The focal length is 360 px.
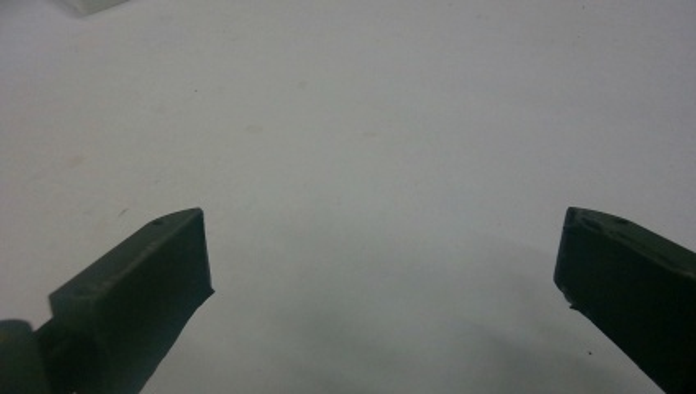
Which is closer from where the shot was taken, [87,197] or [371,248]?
[371,248]

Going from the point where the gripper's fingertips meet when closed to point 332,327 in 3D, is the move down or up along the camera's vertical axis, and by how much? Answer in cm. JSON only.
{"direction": "down", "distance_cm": 3.6}

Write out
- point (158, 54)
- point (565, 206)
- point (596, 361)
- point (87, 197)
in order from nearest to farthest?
point (596, 361) → point (565, 206) → point (87, 197) → point (158, 54)

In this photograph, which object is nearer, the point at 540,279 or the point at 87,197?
the point at 540,279

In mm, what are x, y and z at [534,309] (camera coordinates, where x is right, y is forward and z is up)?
(60, 115, -37)

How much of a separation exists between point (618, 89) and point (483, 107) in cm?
7.3

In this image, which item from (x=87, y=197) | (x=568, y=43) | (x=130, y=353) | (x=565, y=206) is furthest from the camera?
(x=568, y=43)

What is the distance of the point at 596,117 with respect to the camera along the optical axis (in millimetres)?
172

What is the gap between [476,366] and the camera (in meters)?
0.105

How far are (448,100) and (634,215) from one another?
9.7 cm

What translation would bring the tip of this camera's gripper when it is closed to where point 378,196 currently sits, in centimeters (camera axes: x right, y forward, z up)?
(0.4, 3.7, 0.7)

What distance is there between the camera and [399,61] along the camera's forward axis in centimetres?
21.7

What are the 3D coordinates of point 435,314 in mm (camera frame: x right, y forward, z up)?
(29, 116, -38)

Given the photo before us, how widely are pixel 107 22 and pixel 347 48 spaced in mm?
207

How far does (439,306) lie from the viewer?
0.118m

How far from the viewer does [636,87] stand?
0.185 m

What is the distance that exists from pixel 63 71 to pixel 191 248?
0.245 m

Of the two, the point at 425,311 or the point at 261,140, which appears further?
the point at 261,140

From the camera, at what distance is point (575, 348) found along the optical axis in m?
0.106

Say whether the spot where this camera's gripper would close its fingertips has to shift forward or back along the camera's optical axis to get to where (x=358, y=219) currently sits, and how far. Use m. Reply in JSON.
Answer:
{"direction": "forward", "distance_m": 0.030}

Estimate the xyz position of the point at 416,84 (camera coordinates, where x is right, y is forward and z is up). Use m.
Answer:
(0.039, 0.200, 0.063)

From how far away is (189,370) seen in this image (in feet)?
0.359

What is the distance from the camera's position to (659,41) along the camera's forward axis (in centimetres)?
21.2

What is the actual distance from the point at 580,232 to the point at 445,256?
5.4cm

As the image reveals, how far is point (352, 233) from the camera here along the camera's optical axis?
0.139 m

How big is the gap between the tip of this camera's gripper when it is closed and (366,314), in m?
0.033

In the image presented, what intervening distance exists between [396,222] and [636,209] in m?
0.093
